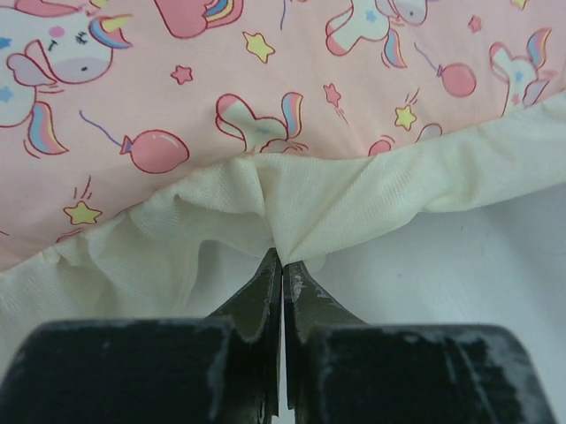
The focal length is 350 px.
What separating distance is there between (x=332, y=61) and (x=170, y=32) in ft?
0.18

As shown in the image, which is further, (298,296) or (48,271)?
(48,271)

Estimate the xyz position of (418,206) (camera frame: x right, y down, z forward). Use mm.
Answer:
(51, -2, 136)

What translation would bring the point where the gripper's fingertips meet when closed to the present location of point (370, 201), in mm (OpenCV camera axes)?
(34, -23, -18)

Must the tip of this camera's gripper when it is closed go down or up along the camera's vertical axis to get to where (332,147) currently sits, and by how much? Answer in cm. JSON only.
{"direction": "up", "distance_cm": 4.3}

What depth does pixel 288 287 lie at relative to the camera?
10.0 cm

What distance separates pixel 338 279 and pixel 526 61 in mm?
165

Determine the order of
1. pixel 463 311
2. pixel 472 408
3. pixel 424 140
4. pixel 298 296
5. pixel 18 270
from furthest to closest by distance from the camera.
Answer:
pixel 463 311 > pixel 424 140 > pixel 18 270 > pixel 298 296 > pixel 472 408

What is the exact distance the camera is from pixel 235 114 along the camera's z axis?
0.11 meters

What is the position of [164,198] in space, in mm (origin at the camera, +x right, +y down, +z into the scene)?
(-43, -4, 119)

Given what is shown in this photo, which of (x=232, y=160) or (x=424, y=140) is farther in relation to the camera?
(x=424, y=140)

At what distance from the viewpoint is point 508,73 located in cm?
14.8

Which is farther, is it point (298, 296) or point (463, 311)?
point (463, 311)

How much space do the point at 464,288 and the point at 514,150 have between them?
136 millimetres

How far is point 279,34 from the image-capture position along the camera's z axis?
0.12 metres

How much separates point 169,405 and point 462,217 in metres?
0.29

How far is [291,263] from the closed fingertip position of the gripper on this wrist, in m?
0.03

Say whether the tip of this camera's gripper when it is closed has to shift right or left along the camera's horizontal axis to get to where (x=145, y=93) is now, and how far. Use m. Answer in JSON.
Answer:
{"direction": "left", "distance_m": 0.041}

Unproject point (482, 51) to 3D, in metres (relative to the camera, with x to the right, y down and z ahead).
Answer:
(0.082, -0.067, 0.144)

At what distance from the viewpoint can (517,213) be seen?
285mm

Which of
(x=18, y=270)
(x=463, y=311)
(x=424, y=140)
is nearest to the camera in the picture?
(x=18, y=270)

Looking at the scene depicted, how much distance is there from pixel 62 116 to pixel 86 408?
0.317ft

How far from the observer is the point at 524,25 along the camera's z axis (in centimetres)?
14.7

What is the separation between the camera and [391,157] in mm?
135

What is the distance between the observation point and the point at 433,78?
138mm

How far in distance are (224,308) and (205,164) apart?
5.3 cm

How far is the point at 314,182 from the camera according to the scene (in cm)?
12.8
